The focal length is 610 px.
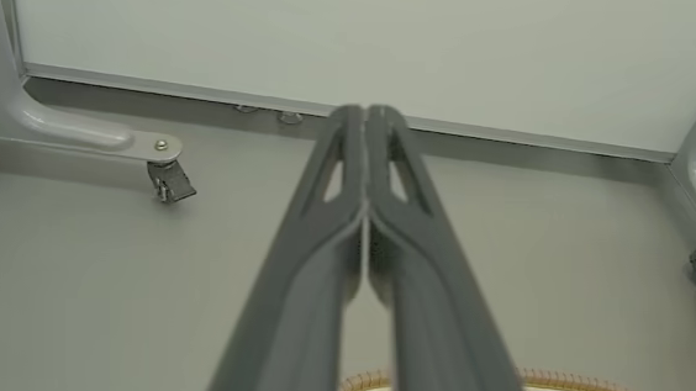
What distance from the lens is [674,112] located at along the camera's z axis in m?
0.851

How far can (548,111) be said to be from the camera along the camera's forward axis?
0.843 meters

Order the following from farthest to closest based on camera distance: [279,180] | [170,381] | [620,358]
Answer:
1. [279,180]
2. [620,358]
3. [170,381]

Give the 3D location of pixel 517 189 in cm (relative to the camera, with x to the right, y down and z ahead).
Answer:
(24.7, -1.0, 89.3)

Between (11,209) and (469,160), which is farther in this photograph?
(469,160)

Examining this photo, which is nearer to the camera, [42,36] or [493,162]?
[42,36]

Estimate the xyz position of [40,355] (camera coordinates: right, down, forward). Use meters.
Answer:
(-0.292, 0.151, 0.602)

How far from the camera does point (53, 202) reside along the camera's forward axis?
0.728 m

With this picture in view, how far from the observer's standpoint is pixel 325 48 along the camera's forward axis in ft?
2.518

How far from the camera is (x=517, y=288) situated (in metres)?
0.758

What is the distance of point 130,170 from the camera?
0.784 m

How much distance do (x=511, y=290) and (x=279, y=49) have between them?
16.22 inches

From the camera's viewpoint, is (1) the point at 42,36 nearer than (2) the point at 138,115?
Yes

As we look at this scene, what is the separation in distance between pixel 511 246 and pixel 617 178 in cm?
26.9

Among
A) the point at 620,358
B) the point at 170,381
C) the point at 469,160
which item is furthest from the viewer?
the point at 469,160

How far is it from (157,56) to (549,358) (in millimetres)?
592

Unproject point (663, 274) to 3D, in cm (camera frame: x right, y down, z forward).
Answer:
(41.4, 10.2, 81.9)

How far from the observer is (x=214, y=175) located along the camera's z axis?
804 millimetres

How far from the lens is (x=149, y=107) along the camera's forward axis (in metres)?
0.872

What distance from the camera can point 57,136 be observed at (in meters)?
0.688

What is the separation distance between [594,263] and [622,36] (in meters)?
0.298

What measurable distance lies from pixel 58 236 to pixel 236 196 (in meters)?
0.209

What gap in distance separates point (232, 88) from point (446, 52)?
28.8 centimetres
